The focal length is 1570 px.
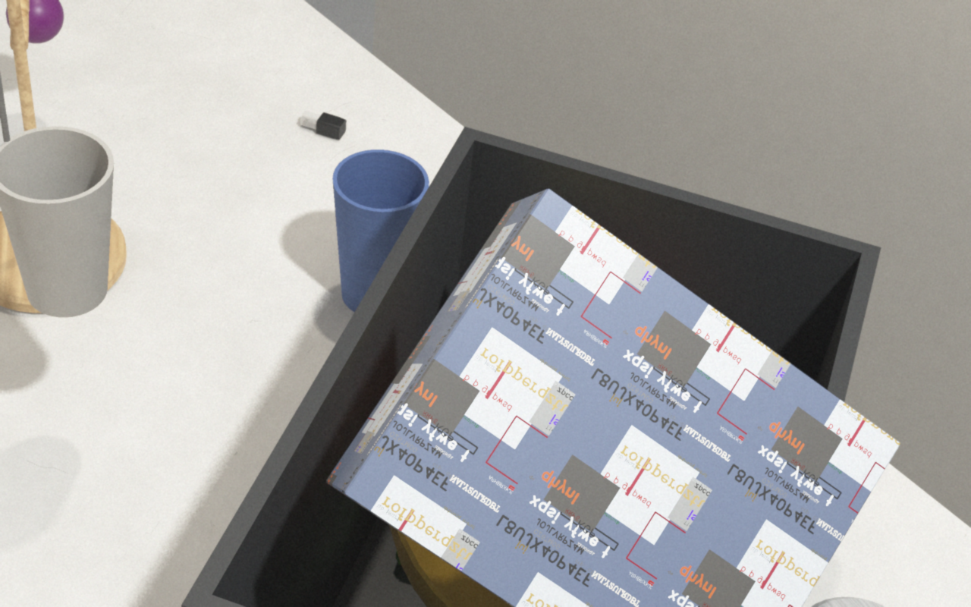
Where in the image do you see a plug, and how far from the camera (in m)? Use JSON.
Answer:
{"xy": [325, 124], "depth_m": 1.283}

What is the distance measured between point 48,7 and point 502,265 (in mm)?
628

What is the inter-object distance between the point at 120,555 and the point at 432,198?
30.1cm

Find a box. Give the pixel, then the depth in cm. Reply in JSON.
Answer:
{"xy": [608, 435], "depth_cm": 70.0}

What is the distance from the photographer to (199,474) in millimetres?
1030

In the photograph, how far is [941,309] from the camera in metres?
1.460

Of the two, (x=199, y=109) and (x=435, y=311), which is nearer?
(x=435, y=311)

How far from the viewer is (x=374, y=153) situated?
43.70 inches

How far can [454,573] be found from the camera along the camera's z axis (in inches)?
33.18

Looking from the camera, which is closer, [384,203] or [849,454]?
[849,454]

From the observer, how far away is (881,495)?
1.074 m

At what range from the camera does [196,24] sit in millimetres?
1388

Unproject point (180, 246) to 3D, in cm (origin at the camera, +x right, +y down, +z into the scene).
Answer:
(-23.0, -4.3, 118.3)

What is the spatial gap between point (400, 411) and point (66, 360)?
483mm

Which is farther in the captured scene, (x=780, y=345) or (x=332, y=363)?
(x=780, y=345)

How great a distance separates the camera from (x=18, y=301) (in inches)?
43.68

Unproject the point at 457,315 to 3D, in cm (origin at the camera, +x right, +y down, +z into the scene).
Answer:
(-1.2, 0.5, 69.9)

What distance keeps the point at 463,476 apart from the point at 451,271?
1.107 feet

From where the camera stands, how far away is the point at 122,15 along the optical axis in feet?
4.550
